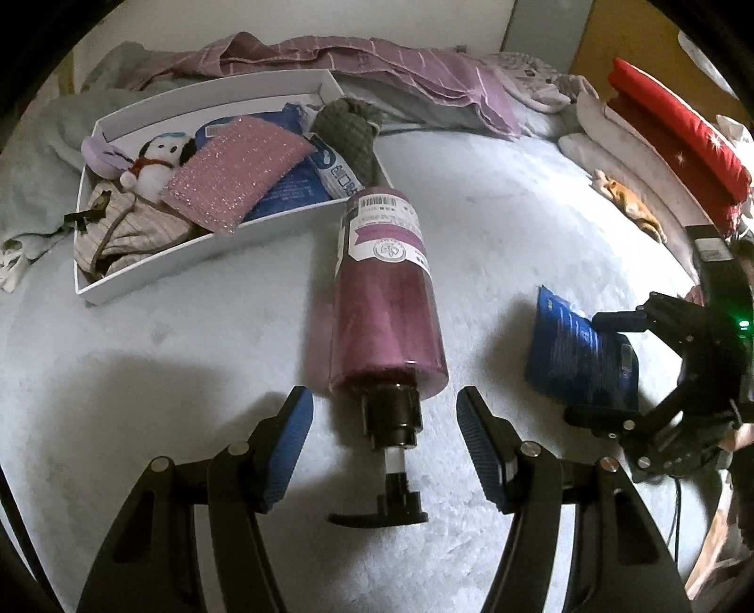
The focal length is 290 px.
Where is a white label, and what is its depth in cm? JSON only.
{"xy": [383, 230], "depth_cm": 15.3}
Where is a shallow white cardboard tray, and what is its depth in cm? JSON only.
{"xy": [184, 109], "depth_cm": 18.8}
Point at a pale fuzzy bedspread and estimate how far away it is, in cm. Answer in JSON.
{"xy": [174, 369], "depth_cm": 13.2}
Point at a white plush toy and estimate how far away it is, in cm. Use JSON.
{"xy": [171, 150], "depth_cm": 15.9}
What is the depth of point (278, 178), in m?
0.180
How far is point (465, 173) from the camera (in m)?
0.326
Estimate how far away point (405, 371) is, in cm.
11.5
